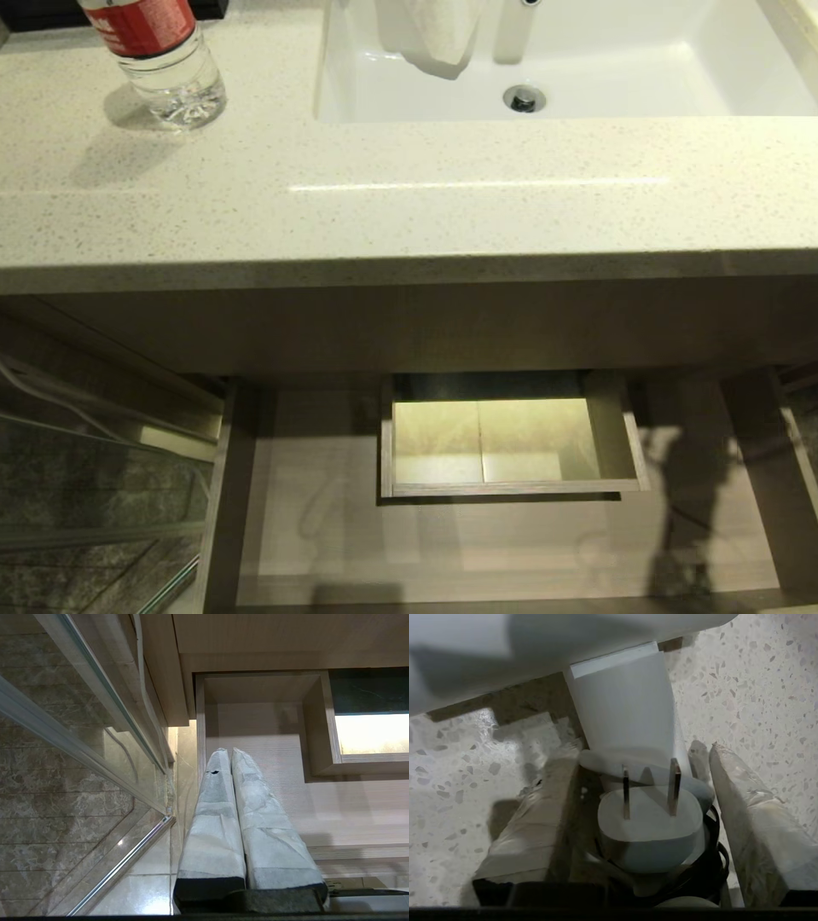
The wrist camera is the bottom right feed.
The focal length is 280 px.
What distance is the spot at pixel (x=801, y=722) from the camera at, in cm? Answer: 15.5 cm
From where this photo was taken, how far away is the spot at pixel (x=418, y=884), in cm? Answer: 12.1 cm
Quick one: depth of the spot at pixel (x=509, y=772), in cm? Answer: 12.2 cm
